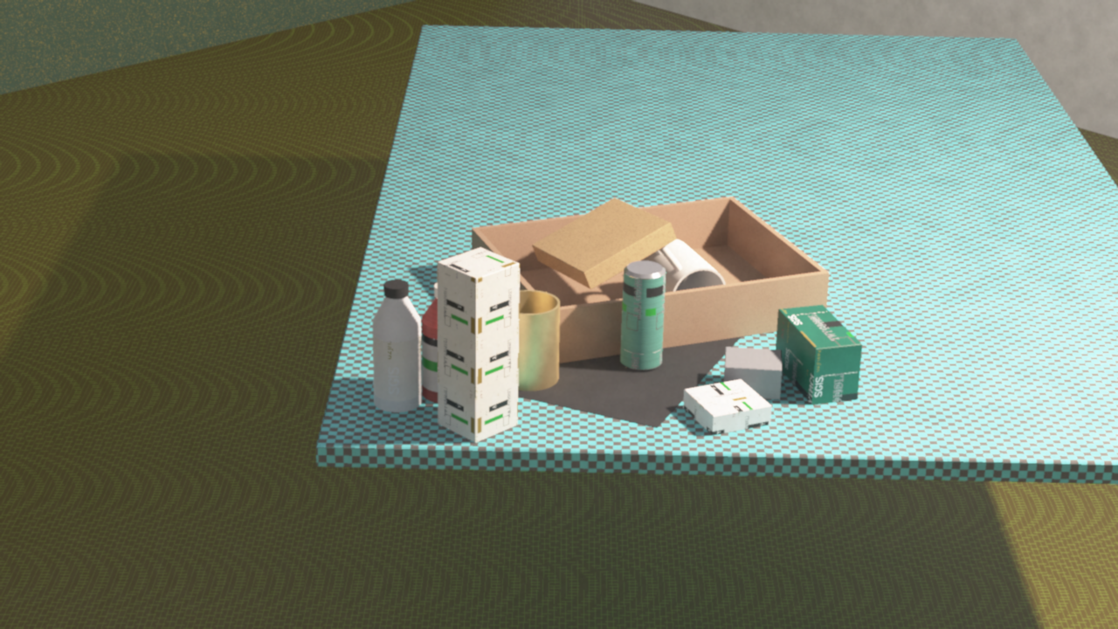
Under 3.2 m from the camera, pixel (1090, 54)? Format: JSON
Answer:
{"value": false}
Range to pixel (455, 425)? Give it in meters. Format: JSON
Answer:
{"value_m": 2.43}
Let me know the depth of the box at (603, 242). Give it in meters. Format: JSON
Answer:
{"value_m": 2.71}
2 m: is pixel (747, 364) farther than that from the camera? Format: JSON
Answer:
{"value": true}
